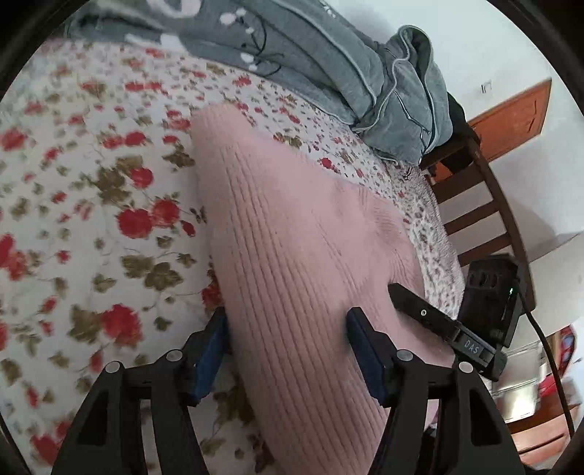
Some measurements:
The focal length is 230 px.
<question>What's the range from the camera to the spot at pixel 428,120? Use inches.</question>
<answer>15.7</answer>
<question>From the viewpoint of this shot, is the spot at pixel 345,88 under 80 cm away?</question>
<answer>yep</answer>
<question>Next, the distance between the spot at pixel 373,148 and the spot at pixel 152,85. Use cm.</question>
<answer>52.0</answer>
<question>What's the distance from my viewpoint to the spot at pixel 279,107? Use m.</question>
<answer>0.275</answer>
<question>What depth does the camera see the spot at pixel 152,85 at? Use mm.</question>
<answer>150</answer>
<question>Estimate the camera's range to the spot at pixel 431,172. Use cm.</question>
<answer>73.7</answer>
